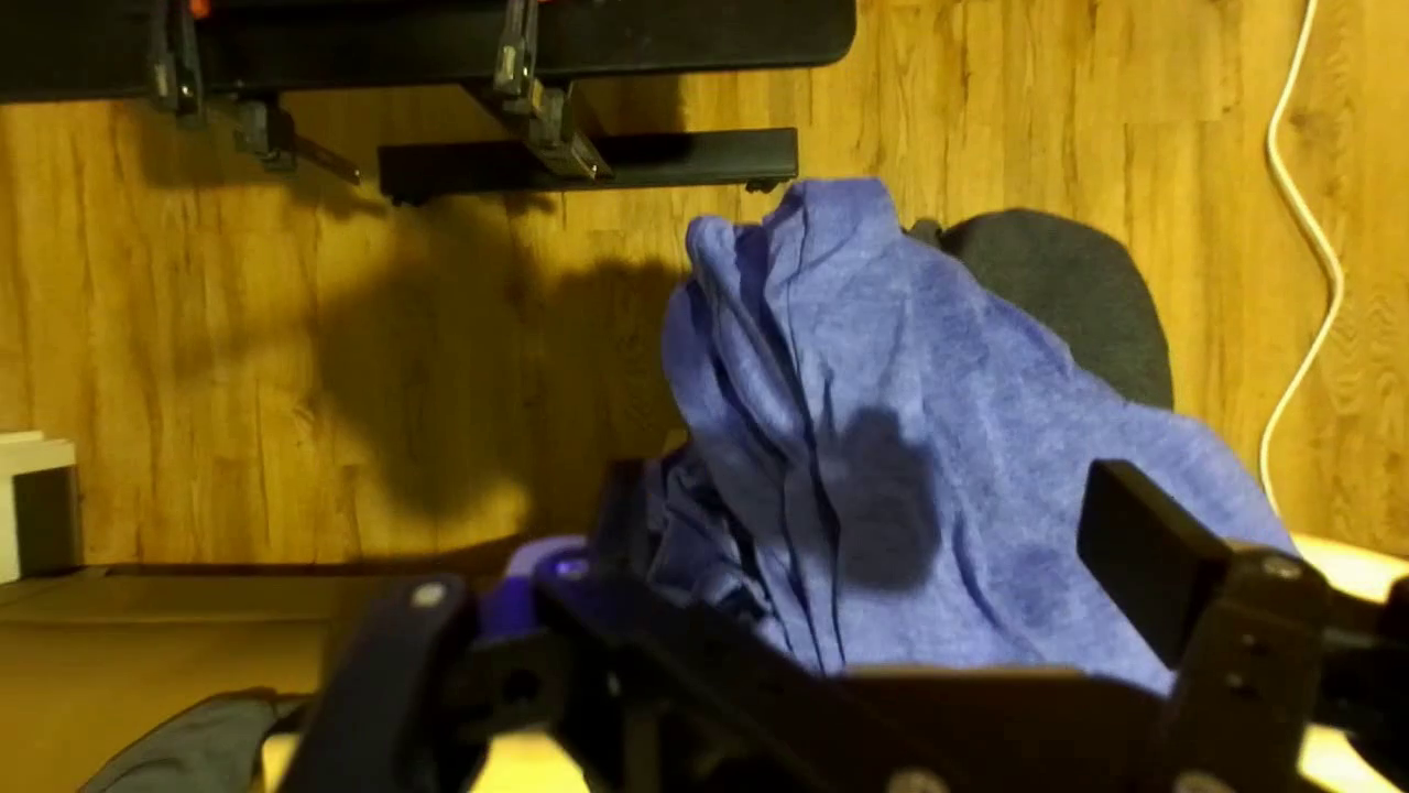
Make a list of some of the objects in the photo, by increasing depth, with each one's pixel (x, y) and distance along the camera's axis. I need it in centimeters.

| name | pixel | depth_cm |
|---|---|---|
| gray cloth | [1073, 279] | 33.1 |
| gray cloth | [213, 746] | 77.2 |
| black metal stand | [758, 160] | 115.4 |
| white cable | [1289, 191] | 121.7 |

